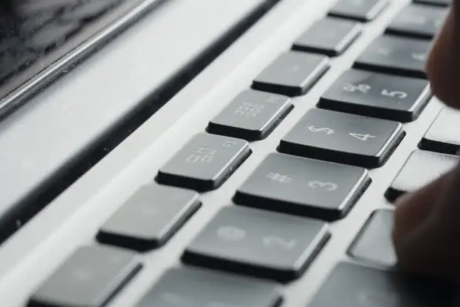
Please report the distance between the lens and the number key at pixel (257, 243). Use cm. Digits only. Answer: 16.1
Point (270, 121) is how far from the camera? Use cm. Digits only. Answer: 18.9
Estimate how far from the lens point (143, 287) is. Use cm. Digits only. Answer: 15.7
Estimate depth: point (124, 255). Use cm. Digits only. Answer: 16.1
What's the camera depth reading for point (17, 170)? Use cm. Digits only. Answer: 17.8
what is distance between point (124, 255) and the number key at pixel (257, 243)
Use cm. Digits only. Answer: 1.5
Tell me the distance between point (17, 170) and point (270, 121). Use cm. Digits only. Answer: 3.3
